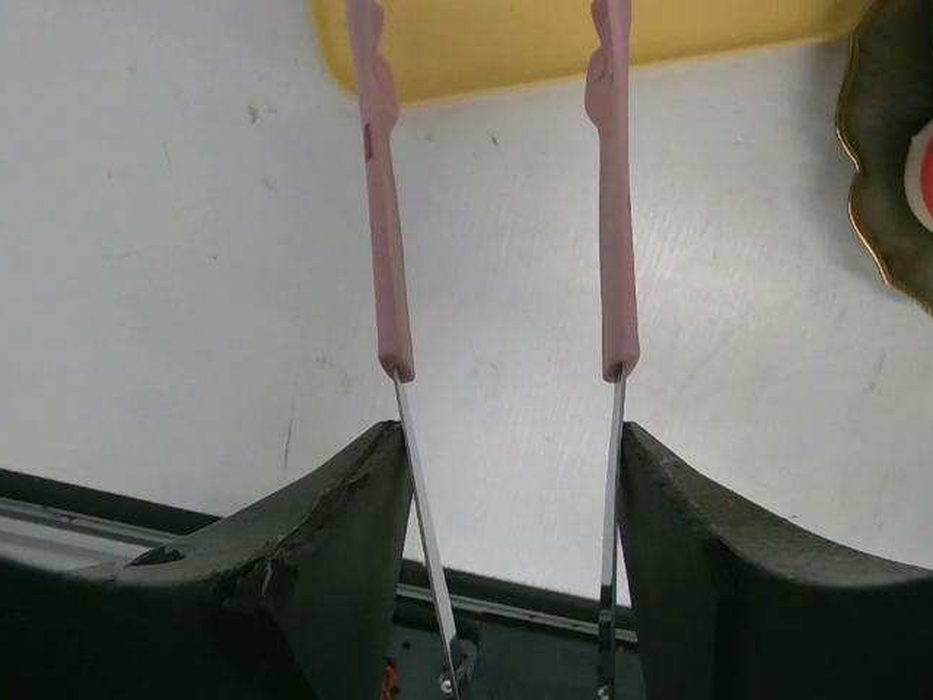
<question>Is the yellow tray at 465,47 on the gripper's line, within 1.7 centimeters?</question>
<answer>no</answer>
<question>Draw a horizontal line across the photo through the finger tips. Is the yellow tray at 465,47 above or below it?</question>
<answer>above</answer>
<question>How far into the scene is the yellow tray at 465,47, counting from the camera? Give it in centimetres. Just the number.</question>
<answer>33.3</answer>
